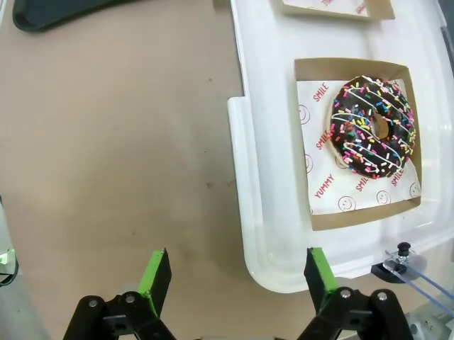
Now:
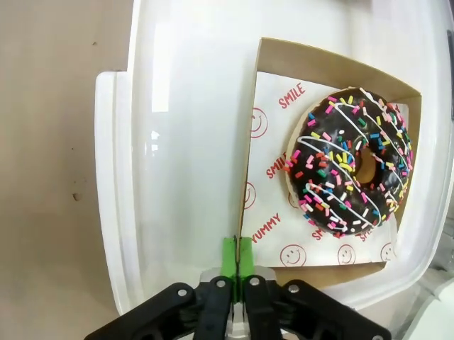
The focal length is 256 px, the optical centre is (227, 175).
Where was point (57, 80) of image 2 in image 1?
[186, 106]
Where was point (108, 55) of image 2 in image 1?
[222, 87]
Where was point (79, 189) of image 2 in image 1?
[212, 179]
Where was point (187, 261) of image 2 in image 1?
[291, 221]
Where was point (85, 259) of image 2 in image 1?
[215, 232]
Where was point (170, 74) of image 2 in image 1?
[267, 96]
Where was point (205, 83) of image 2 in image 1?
[289, 100]
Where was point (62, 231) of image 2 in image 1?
[197, 212]
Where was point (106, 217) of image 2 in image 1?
[241, 189]
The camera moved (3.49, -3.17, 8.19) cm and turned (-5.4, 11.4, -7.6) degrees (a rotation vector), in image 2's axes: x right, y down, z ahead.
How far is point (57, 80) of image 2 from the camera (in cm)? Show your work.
Match in image 1: (186, 106)
Lens distortion: too large to triangulate
Depth ≈ 12.5 cm
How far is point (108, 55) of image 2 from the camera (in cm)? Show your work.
Match in image 1: (222, 87)
Lens distortion: too large to triangulate
Depth ≈ 12.9 cm
